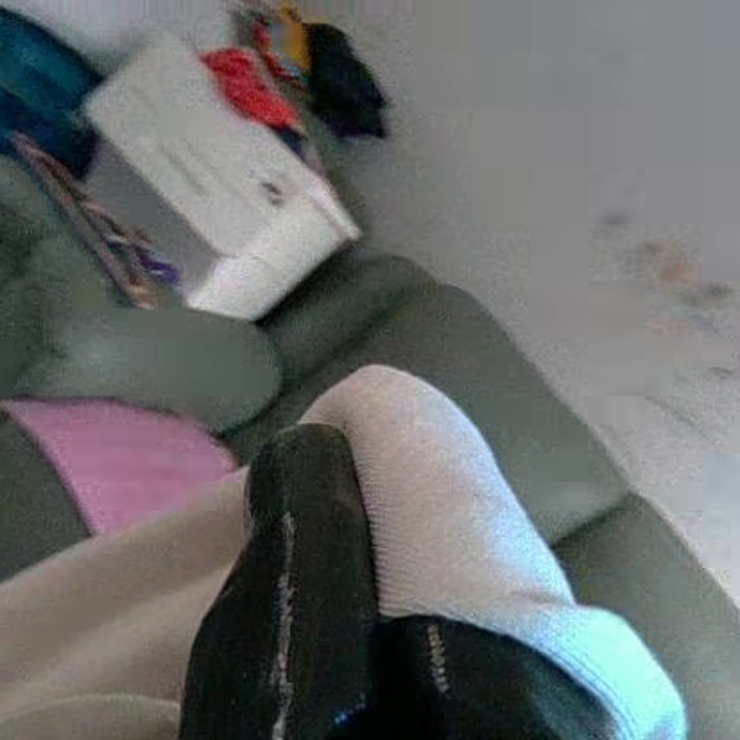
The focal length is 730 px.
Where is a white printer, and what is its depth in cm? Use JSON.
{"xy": [196, 174], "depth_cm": 104.3}
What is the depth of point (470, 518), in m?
0.074
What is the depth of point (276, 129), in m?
1.048
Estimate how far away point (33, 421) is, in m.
0.890
